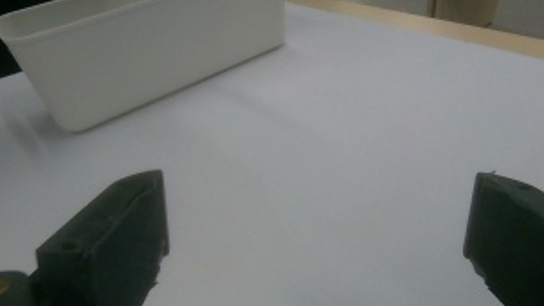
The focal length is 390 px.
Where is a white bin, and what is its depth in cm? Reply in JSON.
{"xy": [114, 44], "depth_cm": 34.0}
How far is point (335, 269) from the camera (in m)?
0.216
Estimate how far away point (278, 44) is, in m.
0.451
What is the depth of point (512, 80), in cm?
34.7
